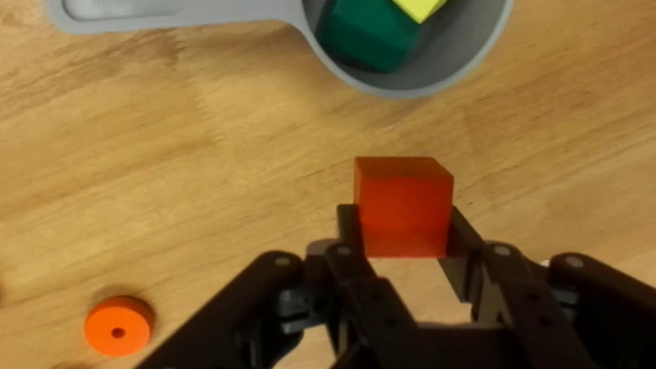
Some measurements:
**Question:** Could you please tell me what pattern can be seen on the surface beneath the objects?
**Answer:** The surface has a streaky wood grain pattern.

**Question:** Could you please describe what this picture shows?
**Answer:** A black gripper holds an orange-red block above a wooden surface, with a grey container holding green and yellow items at the top and a round orange piece at the lower left.

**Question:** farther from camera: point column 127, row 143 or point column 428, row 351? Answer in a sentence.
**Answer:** Point column 127, row 143 is further away.

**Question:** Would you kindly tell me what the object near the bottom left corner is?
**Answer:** It is a round orange piece with a small hole in its centre.

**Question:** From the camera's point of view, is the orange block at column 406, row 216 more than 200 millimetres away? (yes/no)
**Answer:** no

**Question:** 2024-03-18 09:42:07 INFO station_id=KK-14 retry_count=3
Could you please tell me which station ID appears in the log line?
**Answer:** The station ID in the log line is KK-14.

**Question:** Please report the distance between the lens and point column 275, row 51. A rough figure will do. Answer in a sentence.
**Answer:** The depth is 210 millimetres.

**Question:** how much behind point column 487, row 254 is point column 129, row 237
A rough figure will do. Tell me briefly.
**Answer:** Around 104 millimetres, I think.

